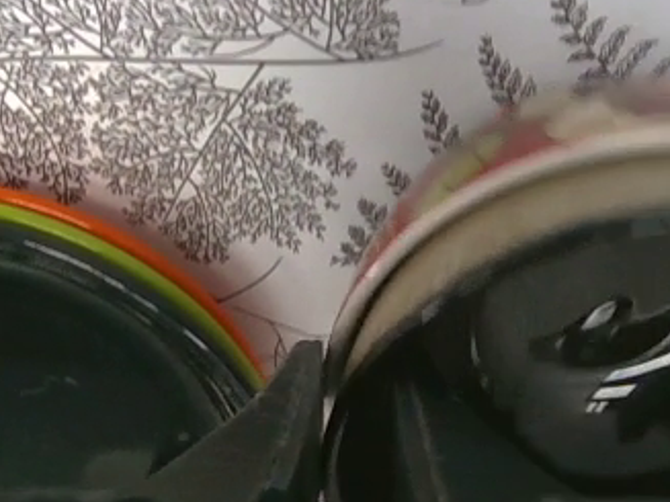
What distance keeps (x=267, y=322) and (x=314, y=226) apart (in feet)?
0.12

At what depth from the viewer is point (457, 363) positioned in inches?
6.79

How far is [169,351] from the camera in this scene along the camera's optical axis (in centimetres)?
19.2

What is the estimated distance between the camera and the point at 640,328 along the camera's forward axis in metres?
0.18

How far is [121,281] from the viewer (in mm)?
182

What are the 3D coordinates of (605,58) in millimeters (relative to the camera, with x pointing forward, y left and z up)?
(174, -59, 42)

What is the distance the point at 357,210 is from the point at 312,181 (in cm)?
1.4

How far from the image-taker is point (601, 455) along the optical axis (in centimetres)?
17.8

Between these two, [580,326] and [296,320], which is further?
[296,320]

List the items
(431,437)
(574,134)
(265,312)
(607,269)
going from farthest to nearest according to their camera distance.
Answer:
(265,312) > (607,269) > (574,134) > (431,437)

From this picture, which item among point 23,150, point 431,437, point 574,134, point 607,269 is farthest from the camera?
point 23,150

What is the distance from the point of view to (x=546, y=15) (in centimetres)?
17.0

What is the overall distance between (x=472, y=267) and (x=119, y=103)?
0.11 m

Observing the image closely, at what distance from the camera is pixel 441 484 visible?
83 millimetres

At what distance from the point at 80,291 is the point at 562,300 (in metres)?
0.11

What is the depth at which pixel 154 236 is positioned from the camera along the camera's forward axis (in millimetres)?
213

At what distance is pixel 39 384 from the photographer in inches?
8.88

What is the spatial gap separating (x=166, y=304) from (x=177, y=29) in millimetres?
61

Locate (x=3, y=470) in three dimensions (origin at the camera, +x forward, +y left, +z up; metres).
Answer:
(0.250, 0.102, -0.068)

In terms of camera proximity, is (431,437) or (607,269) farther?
(607,269)

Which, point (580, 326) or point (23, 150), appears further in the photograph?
point (23, 150)

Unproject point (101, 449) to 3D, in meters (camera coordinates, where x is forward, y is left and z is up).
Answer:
(0.239, 0.069, -0.059)

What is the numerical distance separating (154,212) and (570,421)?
0.11 m
